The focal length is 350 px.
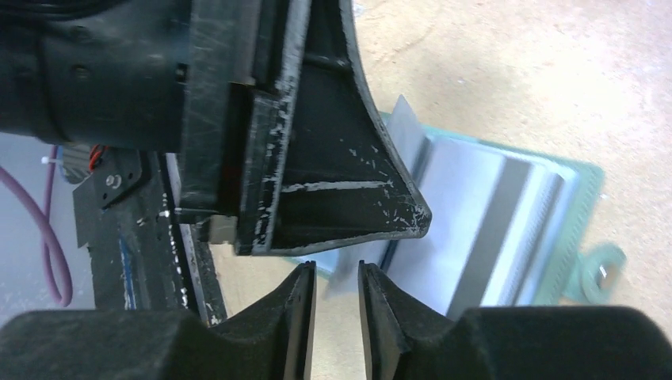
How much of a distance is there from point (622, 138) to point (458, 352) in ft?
0.556

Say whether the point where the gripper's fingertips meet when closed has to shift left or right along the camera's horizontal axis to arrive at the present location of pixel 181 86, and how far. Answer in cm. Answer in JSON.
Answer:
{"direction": "left", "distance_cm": 4.2}

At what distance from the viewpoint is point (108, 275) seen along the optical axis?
31.2 centimetres

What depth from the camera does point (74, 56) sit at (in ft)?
0.281

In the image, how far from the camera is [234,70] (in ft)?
0.295

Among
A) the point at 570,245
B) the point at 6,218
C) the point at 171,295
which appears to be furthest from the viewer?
the point at 6,218

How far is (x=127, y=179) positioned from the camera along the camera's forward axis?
316 mm

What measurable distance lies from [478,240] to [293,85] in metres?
0.121

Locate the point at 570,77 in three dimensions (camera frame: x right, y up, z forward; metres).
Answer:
(0.116, 0.059, 0.172)

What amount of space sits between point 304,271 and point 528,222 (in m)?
0.111

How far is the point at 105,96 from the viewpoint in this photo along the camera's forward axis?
0.091 meters

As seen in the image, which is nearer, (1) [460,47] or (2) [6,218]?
(1) [460,47]

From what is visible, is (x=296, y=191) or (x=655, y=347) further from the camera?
(x=296, y=191)

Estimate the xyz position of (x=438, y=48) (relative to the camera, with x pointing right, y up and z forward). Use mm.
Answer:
(59, 88, 207)

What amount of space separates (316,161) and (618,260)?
14.2 centimetres

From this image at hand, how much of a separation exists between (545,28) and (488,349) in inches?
7.86

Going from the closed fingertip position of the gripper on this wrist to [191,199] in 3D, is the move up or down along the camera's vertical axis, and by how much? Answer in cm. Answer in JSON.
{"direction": "up", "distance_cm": 3.4}

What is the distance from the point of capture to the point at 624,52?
163 mm

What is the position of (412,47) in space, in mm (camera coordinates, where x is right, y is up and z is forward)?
(44, 92, 216)

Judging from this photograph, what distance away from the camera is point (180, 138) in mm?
103

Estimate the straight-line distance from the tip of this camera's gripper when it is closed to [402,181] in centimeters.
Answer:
4.9

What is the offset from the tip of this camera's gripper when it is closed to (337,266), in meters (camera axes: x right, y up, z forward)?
(0.000, -0.005, 0.048)

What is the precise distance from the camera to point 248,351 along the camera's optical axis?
0.057m

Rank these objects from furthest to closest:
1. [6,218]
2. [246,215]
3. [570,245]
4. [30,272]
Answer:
[6,218] → [30,272] → [570,245] → [246,215]

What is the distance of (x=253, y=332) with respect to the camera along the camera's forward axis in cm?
7.0

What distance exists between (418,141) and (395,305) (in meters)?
0.123
